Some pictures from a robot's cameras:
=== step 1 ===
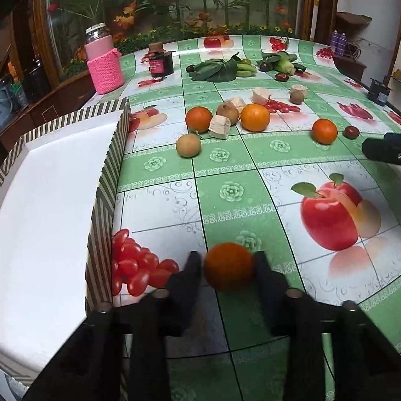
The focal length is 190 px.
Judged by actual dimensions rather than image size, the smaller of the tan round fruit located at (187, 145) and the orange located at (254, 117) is the tan round fruit.
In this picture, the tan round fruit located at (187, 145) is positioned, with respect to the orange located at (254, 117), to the left.
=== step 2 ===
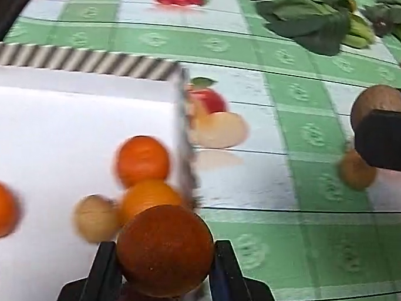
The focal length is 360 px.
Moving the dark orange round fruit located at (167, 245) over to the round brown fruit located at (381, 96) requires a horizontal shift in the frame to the right.
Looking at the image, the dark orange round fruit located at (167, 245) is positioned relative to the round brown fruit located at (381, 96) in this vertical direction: down.
